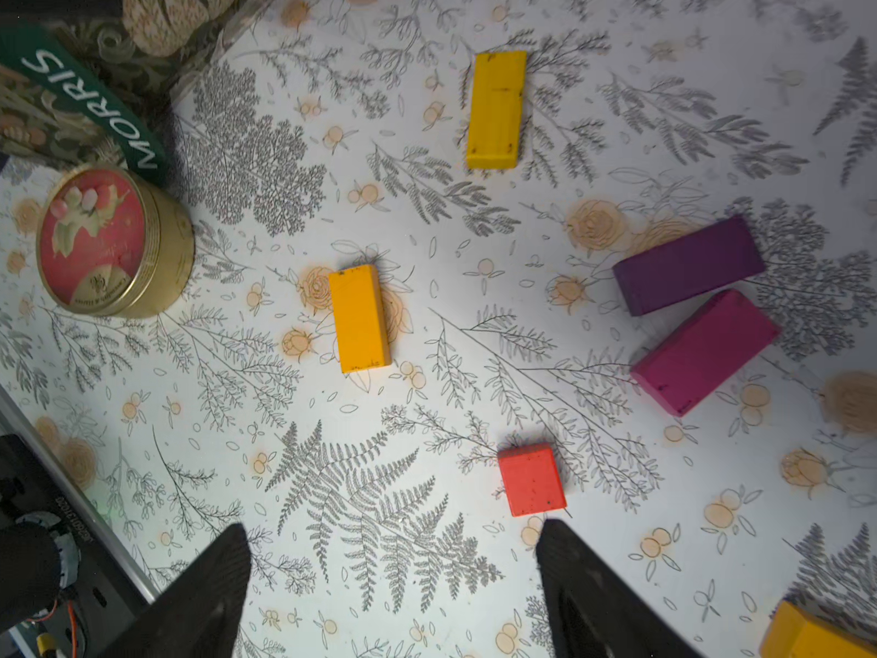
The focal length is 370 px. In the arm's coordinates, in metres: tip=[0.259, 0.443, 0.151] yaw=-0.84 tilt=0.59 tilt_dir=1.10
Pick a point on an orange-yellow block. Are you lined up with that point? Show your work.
Orange-yellow block: pixel (801, 636)
Where the gripper would land: (445, 439)
Gap right in the picture ≈ 0.165 m
Gap up in the picture ≈ -0.072 m
Picture right, in the arm's axes = (cos(yaw), sin(yaw)) = (cos(-0.84), sin(-0.84)) = (0.667, -0.745)
Picture up, in the arm's axes = (-sin(yaw), cos(yaw)) = (0.745, 0.667)
Move = gap right × picture right + gap up × picture up = 0.165 × (0.667, -0.745) + (-0.072) × (0.745, 0.667) = (0.056, -0.171) m
Goal = tip + move = (0.259, 0.443) + (0.056, -0.171) = (0.315, 0.272) m
Length of the move = √(0.056² + (-0.171)²) = 0.180 m
Lined up (within 0.02 m)? 0.180 ≥ 0.02, so no
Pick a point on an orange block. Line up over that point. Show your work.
Orange block: pixel (527, 464)
Where the gripper would land: (445, 439)
Gap right in the picture ≈ 0.046 m
Gap up in the picture ≈ -0.007 m
Picture right, in the arm's axes = (cos(yaw), sin(yaw)) = (cos(-0.84), sin(-0.84)) = (0.667, -0.745)
Picture up, in the arm's axes = (-sin(yaw), cos(yaw)) = (0.745, 0.667)
Move = gap right × picture right + gap up × picture up = 0.046 × (0.667, -0.745) + (-0.007) × (0.745, 0.667) = (0.025, -0.039) m
Goal = tip + move = (0.259, 0.443) + (0.025, -0.039) = (0.284, 0.404) m
Length of the move = √(0.025² + (-0.039)²) = 0.046 m
Lined up before the move (within 0.02 m)? 0.046 ≥ 0.02, so no
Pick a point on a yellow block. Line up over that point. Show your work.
Yellow block: pixel (355, 284)
Where the gripper would land: (445, 439)
Gap right in the picture ≈ -0.054 m
Gap up in the picture ≈ 0.089 m
Picture right, in the arm's axes = (cos(yaw), sin(yaw)) = (cos(-0.84), sin(-0.84)) = (0.667, -0.745)
Picture up, in the arm's axes = (-sin(yaw), cos(yaw)) = (0.745, 0.667)
Move = gap right × picture right + gap up × picture up = -0.054 × (0.667, -0.745) + 0.089 × (0.745, 0.667) = (0.030, 0.100) m
Goal = tip + move = (0.259, 0.443) + (0.030, 0.100) = (0.289, 0.543) m
Length of the move = √(0.030² + 0.100²) = 0.104 m
Lined up before the move (within 0.02 m)? 0.104 ≥ 0.02, so no
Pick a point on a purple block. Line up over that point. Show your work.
Purple block: pixel (713, 256)
Where the gripper would land: (445, 439)
Gap right in the picture ≈ 0.137 m
Gap up in the picture ≈ 0.096 m
Picture right, in the arm's axes = (cos(yaw), sin(yaw)) = (cos(-0.84), sin(-0.84)) = (0.667, -0.745)
Picture up, in the arm's axes = (-sin(yaw), cos(yaw)) = (0.745, 0.667)
Move = gap right × picture right + gap up × picture up = 0.137 × (0.667, -0.745) + 0.096 × (0.745, 0.667) = (0.163, -0.038) m
Goal = tip + move = (0.259, 0.443) + (0.163, -0.038) = (0.422, 0.405) m
Length of the move = √(0.163² + (-0.038)²) = 0.167 m
Lined up before the move (within 0.02 m)? 0.167 ≥ 0.02, so no
